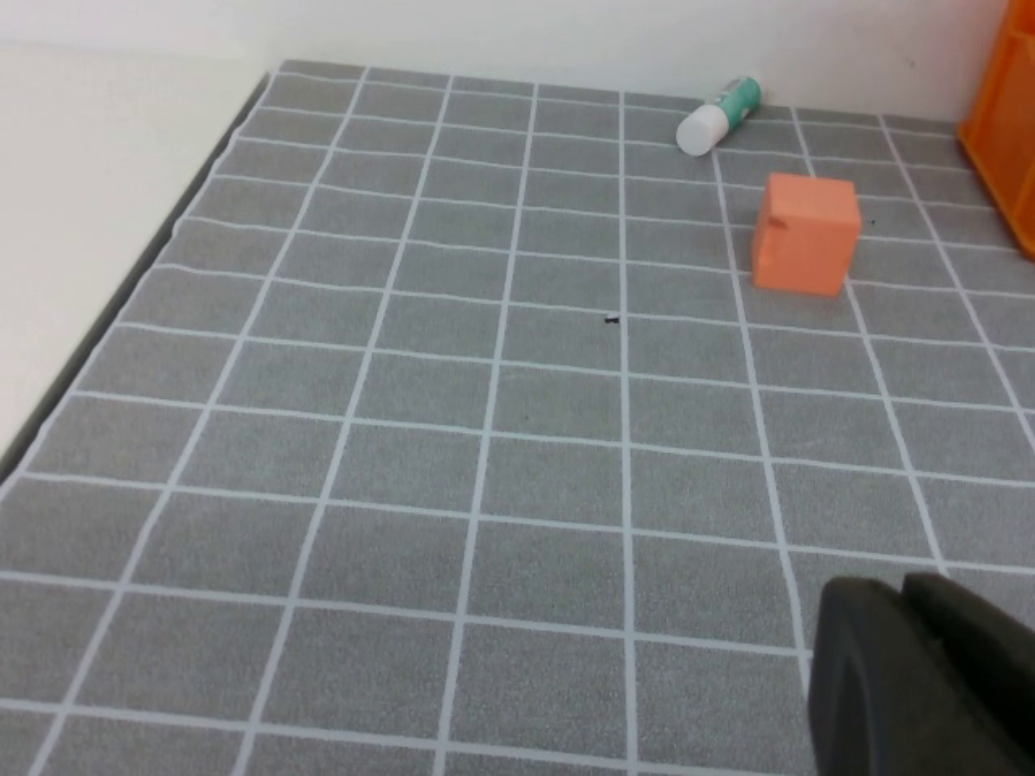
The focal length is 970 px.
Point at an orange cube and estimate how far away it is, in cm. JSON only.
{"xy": [811, 219], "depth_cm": 40.9}
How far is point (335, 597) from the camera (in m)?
0.297
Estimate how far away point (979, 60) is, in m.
0.551
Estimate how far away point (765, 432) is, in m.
0.363
